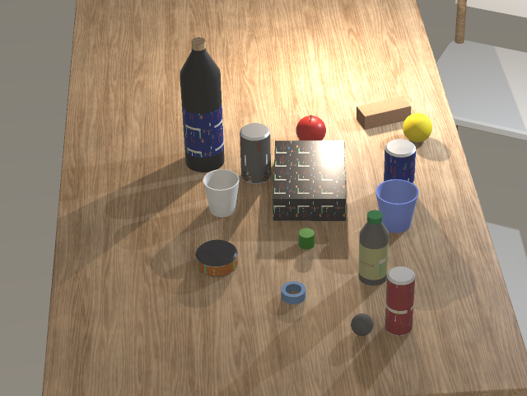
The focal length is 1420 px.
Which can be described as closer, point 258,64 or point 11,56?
point 258,64

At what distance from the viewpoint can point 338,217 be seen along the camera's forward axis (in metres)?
3.014

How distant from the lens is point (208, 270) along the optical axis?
2867 millimetres

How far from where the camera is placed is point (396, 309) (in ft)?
8.802

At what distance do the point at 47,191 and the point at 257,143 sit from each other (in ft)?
5.187

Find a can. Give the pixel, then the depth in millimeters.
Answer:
(255, 153), 3081 millimeters

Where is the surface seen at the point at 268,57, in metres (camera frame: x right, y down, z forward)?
(0.013, -0.352, 3.569)

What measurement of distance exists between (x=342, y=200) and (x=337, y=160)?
142mm

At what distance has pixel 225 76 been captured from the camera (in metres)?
3.501

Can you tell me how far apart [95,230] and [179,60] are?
706 mm

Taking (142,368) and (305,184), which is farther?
(305,184)

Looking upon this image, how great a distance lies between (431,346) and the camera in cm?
270.0

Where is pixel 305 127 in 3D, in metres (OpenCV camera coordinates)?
(0.094, -0.159, 3.214)

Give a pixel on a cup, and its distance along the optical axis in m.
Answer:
[221,191], 2.986 m

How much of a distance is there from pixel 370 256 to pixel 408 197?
245mm

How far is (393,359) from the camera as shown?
2673 millimetres

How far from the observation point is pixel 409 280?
265.0 cm

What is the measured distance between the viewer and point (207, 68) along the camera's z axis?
3037 mm

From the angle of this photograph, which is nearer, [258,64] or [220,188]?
[220,188]
